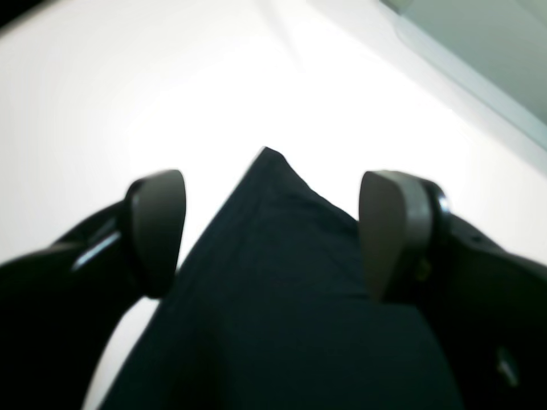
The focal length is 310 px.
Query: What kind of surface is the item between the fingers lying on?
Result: It is lying on a plain white surface.
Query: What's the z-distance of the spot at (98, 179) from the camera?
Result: 0.253 metres
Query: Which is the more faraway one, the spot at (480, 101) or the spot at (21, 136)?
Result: the spot at (480, 101)
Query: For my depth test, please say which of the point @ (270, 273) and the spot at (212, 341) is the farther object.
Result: the point @ (270, 273)
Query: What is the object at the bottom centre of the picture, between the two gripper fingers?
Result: It is a piece of dark cloth with a corner pointing upward.
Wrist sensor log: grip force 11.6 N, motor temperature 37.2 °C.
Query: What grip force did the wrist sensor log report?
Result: 11.6 N
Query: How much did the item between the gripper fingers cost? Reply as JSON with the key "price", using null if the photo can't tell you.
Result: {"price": null}
